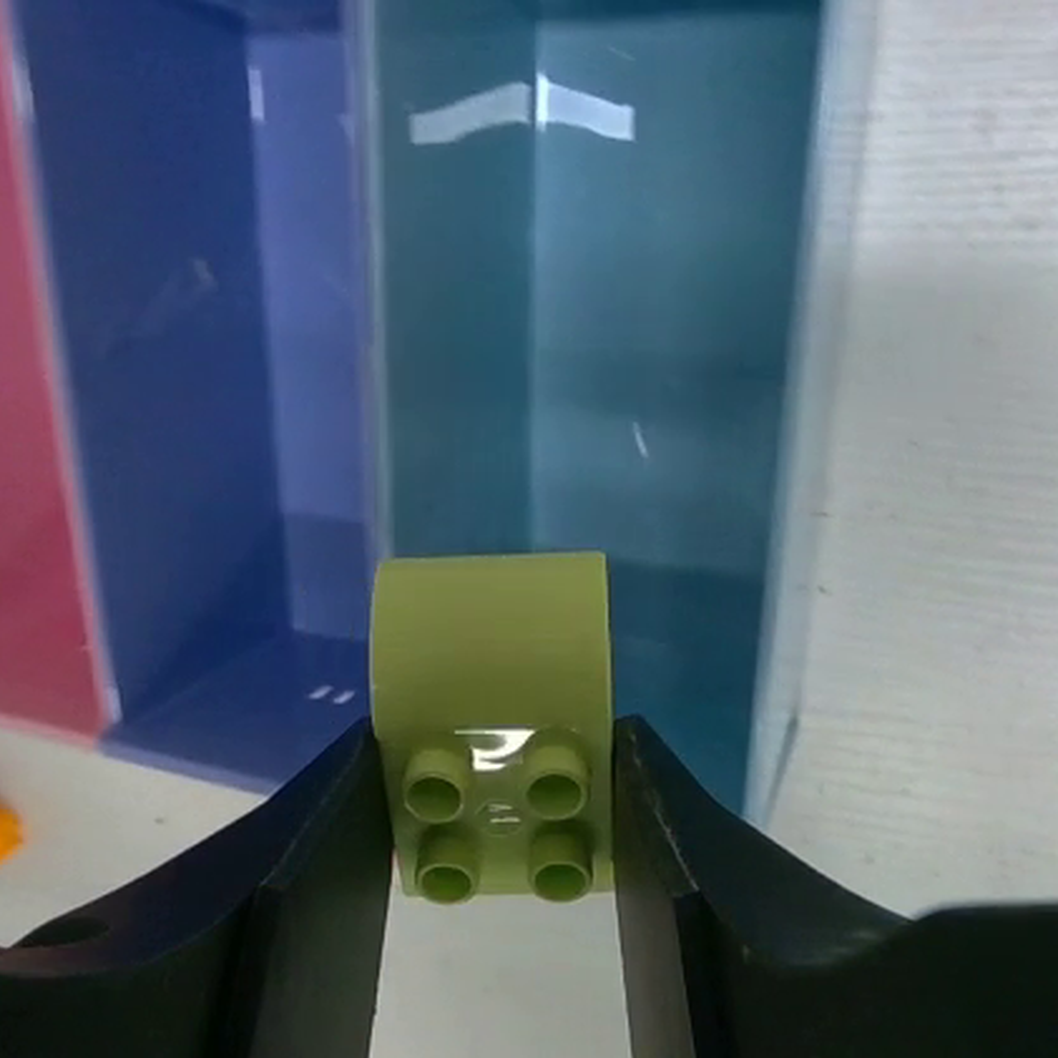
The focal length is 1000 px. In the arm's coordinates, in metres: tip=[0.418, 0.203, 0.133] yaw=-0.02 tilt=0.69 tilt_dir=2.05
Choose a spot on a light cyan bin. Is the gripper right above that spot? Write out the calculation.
Light cyan bin: at (594, 189)
Going straight down, the gripper lands at: (505, 738)
Gap right in the image: about -0.018 m (measured in the arm's xy plane; from this camera angle, the point appears right of the landing spot)
Gap up in the image: about 0.089 m
Image right, in the arm's axes = (cos(yaw), sin(yaw)) = (cos(-0.02), sin(-0.02)) = (1.000, -0.020)
Image up, in the arm's axes = (-sin(yaw), cos(yaw)) = (0.020, 1.000)
Move = gap right * image right + gap up * image up = -0.018 * (1.000, -0.020) + 0.089 * (0.020, 1.000) = (-0.016, 0.089) m
Goal = tip + move = (0.418, 0.203) + (-0.016, 0.089) = (0.402, 0.292) m
Distance to move = sqrt((-0.016)^2 + 0.089^2) = 0.090 m
Lined up (within 0.02 m)? 0.090 >= 0.02, so no
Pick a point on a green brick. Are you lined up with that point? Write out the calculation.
Green brick: at (493, 679)
Going straight down, the gripper lands at: (505, 738)
Gap right in the image: about 0.004 m
Gap up in the image: about 0.014 m
Image right, in the arm's axes = (cos(yaw), sin(yaw)) = (cos(-0.02), sin(-0.02)) = (1.000, -0.020)
Image up, in the arm's axes = (-sin(yaw), cos(yaw)) = (0.020, 1.000)
Move = gap right * image right + gap up * image up = 0.004 * (1.000, -0.020) + 0.014 * (0.020, 1.000) = (0.004, 0.014) m
Goal = tip + move = (0.418, 0.203) + (0.004, 0.014) = (0.422, 0.217) m
Distance to move = sqrt(0.004^2 + 0.014^2) = 0.015 m
Lined up (within 0.02 m)? 0.015 < 0.02, so yes
